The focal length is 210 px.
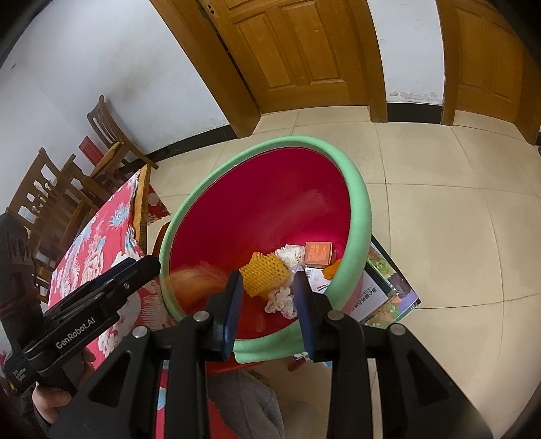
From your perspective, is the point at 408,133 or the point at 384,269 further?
the point at 408,133

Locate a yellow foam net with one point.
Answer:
(265,275)

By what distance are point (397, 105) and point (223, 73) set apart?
3.408 feet

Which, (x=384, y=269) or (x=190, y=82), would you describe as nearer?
(x=384, y=269)

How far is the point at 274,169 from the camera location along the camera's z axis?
28.2cm

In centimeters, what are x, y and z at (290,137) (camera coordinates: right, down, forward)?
(2.6, -10.1, 22.8)

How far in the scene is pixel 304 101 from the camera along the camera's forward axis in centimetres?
123.0

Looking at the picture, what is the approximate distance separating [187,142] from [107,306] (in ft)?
5.540

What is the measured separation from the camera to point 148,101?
1174 millimetres

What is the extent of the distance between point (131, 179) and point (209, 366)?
1.289 ft

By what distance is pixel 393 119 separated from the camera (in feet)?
2.961

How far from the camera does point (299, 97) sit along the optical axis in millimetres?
1215

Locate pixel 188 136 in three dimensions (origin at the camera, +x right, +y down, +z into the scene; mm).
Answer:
(-633, -694, 1462)

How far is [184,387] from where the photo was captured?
4.2 cm

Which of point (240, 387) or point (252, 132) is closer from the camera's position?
point (240, 387)

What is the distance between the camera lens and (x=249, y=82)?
119.7cm

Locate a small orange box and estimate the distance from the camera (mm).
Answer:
(318, 252), 370 mm

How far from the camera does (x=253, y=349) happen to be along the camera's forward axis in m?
0.143

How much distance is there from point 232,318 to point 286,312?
30.3cm
